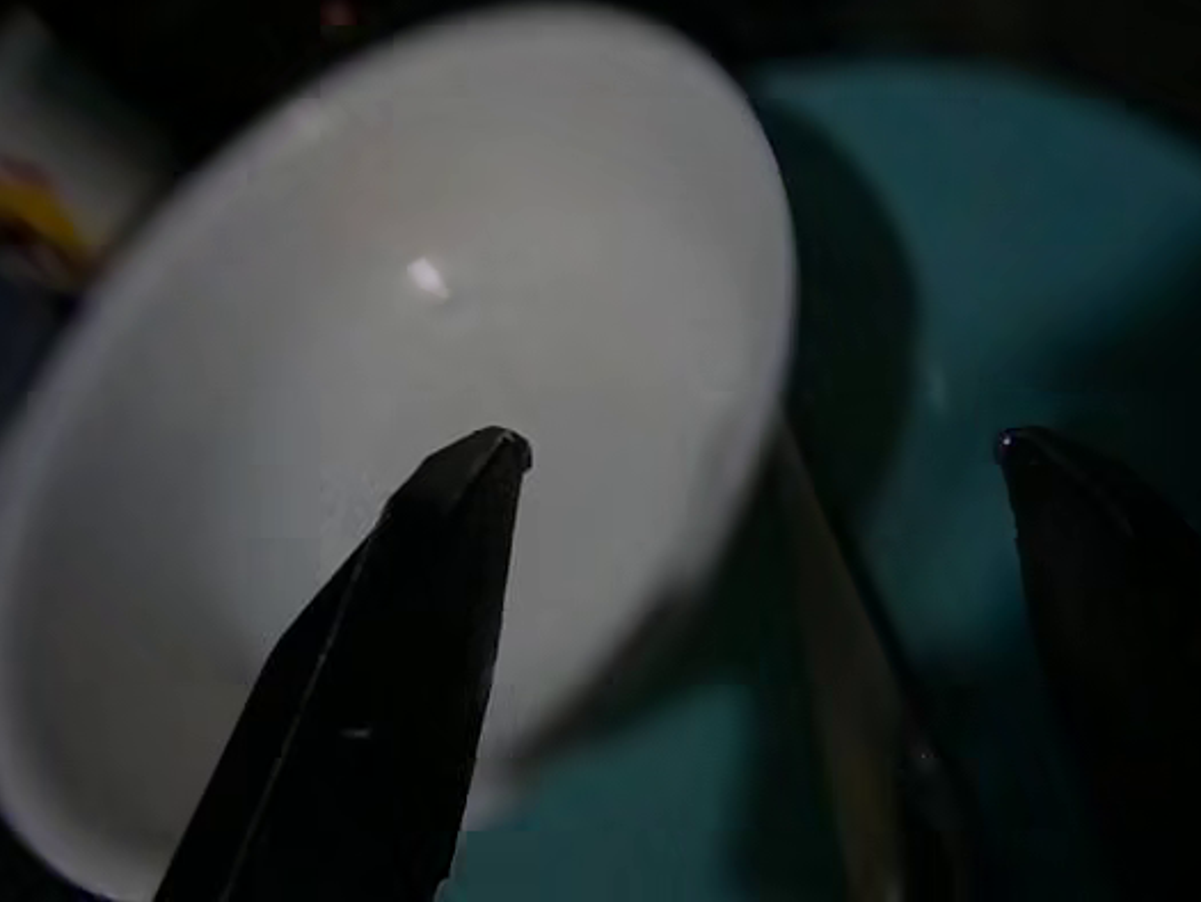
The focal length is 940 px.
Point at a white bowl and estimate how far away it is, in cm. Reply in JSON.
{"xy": [392, 401], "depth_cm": 18.8}
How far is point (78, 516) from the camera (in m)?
0.163
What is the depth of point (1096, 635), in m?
0.083
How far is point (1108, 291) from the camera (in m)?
0.144
